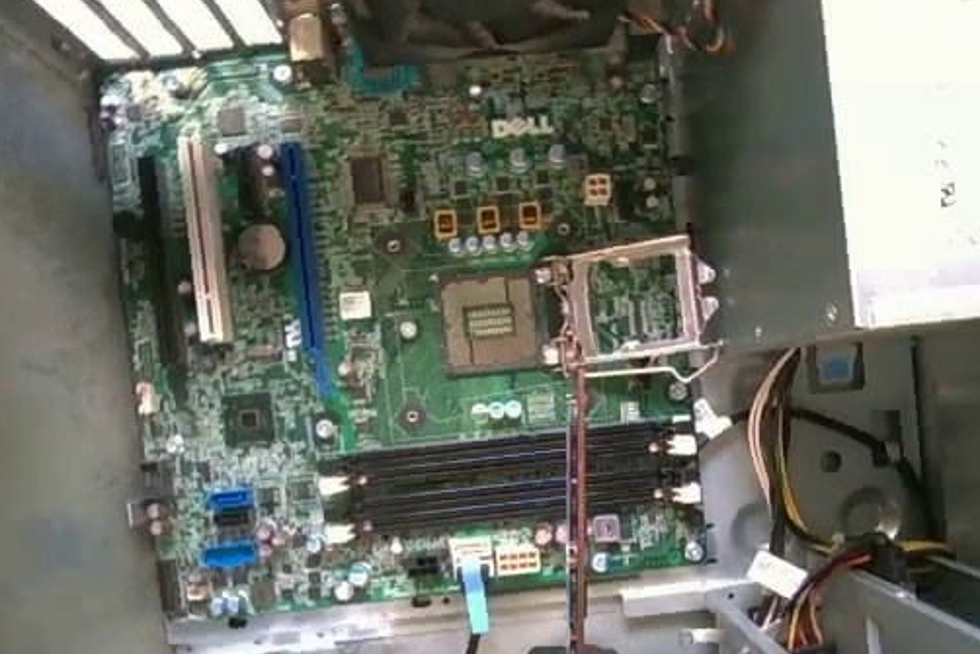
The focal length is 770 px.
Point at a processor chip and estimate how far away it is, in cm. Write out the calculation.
Pixel: (487, 309)
Edges: (485, 277), (494, 369)
Span in the image = sqrt((494 - 485)^2 + (369 - 277)^2) = 92 px
True span: about 4.0 cm
Depth = focal length * true span / span in the image = 770 * 4.0 / 92 = 33.5 cm
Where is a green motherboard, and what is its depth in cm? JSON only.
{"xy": [356, 426], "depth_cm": 34.2}
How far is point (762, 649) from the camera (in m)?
0.270
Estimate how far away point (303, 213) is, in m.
0.329
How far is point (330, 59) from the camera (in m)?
0.324
